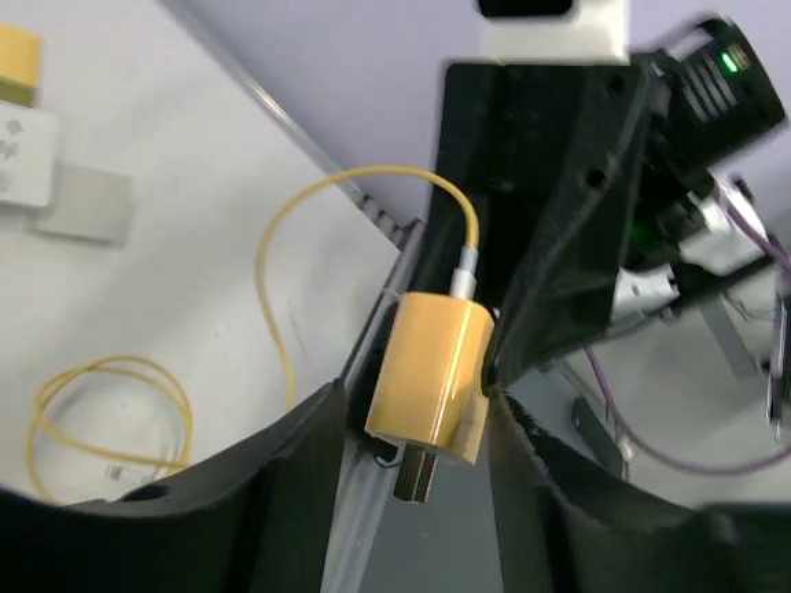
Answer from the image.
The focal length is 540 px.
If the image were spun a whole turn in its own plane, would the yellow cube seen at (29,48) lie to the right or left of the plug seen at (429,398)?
Left.
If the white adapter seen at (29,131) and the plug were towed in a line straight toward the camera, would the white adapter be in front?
No.
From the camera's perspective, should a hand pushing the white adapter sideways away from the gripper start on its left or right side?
Right.
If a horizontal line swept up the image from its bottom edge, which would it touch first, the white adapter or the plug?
The plug.
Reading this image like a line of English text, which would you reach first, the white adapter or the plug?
The white adapter.
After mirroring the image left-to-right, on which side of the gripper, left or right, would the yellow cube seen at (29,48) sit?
Right.
